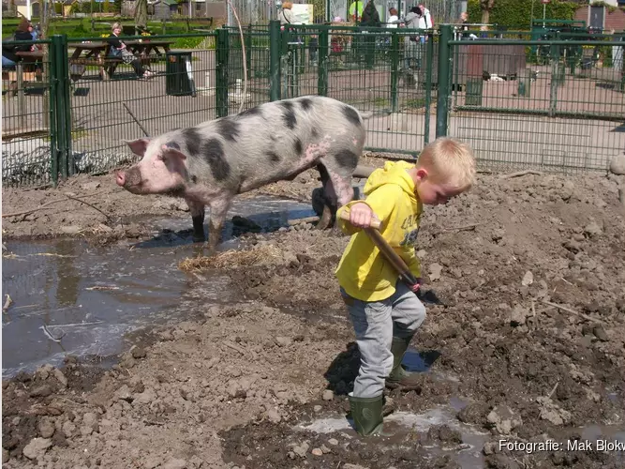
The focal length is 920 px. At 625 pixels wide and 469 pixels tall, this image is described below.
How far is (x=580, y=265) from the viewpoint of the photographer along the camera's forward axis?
682cm

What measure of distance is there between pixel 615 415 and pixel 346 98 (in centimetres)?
809

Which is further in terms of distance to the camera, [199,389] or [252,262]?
[252,262]

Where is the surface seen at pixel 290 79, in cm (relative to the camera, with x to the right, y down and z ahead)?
(-28, -205, 1216)

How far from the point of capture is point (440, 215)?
27.1 ft

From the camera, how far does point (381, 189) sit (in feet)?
13.9

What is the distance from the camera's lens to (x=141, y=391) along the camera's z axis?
475 cm

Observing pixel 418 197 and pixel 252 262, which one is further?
pixel 252 262

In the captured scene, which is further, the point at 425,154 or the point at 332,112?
the point at 332,112

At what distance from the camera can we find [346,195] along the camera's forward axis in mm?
8304

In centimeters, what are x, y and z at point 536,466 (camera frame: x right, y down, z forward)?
(101, 104, 413)

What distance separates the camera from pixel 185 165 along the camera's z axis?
756 cm

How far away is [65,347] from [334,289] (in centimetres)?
195

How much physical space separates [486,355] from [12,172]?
6.13 m

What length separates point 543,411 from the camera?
4.59 meters

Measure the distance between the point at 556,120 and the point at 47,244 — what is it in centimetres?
645

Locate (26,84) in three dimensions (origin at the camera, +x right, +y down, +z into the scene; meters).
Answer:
(-3.10, -1.62, 9.99)

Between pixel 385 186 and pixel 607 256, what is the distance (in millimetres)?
3578

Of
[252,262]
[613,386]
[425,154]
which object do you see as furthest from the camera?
[252,262]

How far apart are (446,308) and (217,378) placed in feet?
6.07

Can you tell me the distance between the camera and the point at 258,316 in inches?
232

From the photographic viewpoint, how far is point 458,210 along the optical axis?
8.33 m

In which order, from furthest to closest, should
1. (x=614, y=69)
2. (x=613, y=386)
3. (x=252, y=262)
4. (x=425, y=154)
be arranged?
(x=614, y=69)
(x=252, y=262)
(x=613, y=386)
(x=425, y=154)
